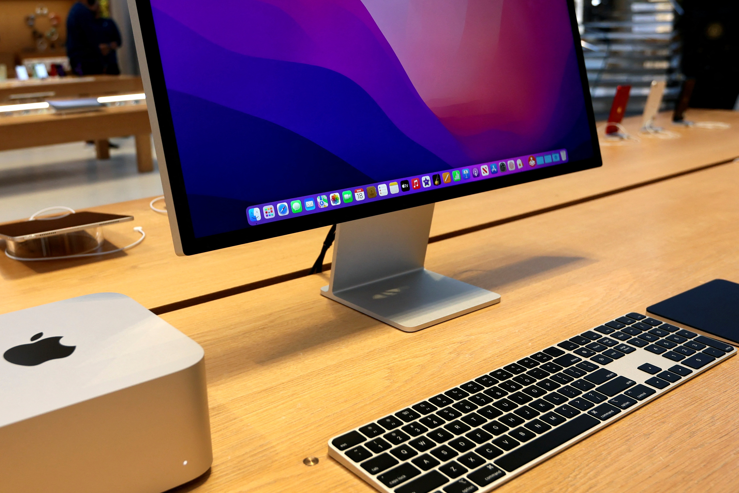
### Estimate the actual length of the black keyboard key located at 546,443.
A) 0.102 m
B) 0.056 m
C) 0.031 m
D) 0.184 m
A

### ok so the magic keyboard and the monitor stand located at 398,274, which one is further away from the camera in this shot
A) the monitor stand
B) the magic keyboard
A

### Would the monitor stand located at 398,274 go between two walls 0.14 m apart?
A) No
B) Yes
A

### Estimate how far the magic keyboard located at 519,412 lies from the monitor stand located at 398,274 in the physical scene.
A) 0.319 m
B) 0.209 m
A

